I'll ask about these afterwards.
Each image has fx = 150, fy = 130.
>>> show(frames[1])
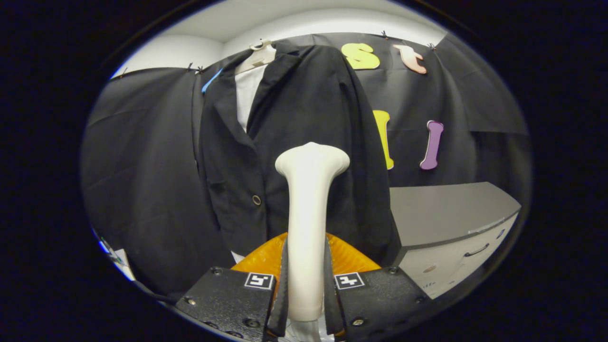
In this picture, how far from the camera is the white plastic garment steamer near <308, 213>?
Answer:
12.8cm
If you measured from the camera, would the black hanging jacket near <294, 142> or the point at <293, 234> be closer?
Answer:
The point at <293, 234>
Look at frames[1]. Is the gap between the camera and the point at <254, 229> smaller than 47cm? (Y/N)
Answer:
Y
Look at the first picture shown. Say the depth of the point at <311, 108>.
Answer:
26.6cm
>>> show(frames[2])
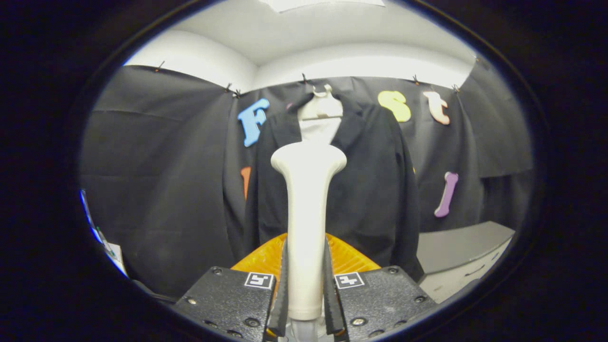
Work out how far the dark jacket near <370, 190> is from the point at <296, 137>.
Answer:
23.8cm
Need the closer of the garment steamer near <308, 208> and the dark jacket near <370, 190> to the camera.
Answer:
The garment steamer
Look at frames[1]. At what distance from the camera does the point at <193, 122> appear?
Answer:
76.5cm
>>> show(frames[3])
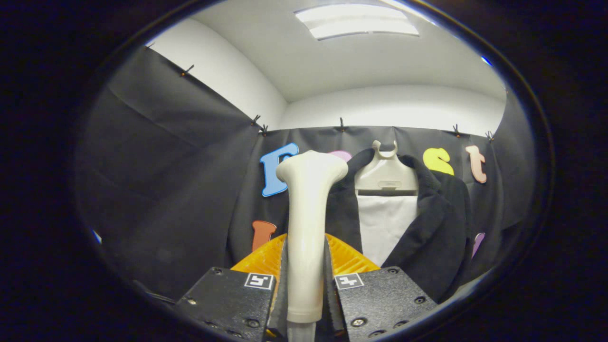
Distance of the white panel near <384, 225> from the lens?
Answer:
22.1cm
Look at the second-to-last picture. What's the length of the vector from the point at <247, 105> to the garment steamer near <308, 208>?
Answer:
118.9cm
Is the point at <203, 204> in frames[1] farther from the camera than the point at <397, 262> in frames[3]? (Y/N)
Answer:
Y
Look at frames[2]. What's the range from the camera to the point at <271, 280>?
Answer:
6.0cm
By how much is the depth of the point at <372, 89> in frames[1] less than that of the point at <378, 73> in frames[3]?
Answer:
71.1cm
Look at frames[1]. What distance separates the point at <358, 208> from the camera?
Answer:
28.5cm
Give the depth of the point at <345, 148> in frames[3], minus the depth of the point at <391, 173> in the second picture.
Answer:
54.1cm
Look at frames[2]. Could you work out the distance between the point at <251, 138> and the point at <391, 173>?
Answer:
87.1cm
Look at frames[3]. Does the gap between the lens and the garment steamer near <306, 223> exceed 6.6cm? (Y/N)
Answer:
Y
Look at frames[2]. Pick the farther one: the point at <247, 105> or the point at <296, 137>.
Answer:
The point at <247, 105>
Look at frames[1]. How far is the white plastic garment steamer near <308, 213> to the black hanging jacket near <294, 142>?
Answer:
18.7cm
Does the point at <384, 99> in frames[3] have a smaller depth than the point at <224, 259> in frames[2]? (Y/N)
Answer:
N
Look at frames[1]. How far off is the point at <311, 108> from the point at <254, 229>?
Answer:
32.3cm
